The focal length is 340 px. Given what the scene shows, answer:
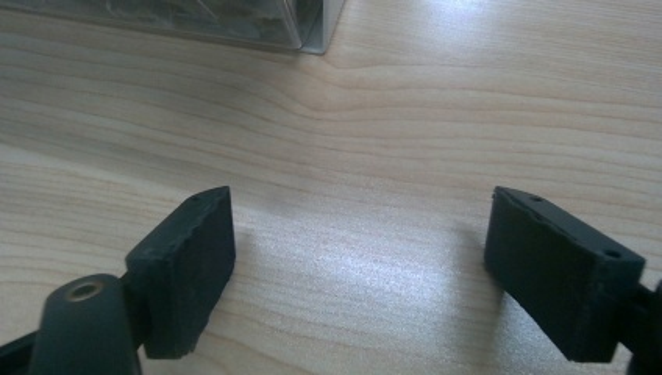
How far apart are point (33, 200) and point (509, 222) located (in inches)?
5.77

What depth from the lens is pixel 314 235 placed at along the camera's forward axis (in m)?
0.108

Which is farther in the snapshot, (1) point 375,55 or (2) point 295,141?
(1) point 375,55

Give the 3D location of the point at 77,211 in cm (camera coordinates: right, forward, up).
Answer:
(-8.4, 11.2, -0.8)

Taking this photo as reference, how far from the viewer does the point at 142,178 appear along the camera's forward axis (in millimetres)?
118

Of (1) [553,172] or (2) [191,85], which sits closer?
(1) [553,172]

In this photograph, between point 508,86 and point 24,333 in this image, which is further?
point 508,86

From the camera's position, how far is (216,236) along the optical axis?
0.078 metres

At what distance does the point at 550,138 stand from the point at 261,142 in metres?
0.107

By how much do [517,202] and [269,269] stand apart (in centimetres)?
7.0

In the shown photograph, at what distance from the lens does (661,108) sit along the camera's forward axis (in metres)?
0.131

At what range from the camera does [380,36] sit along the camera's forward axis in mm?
152

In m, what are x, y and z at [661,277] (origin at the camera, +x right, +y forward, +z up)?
(0.098, 0.100, -0.027)

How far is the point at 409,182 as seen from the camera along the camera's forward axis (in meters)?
0.117

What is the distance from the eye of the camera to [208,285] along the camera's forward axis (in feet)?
0.244

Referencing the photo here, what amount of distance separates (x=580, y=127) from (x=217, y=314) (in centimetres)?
14.3

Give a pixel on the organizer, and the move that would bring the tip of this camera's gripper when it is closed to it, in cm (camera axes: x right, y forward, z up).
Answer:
[308,27], offset (-1.7, 2.0, 6.9)

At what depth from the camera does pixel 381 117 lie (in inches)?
5.12
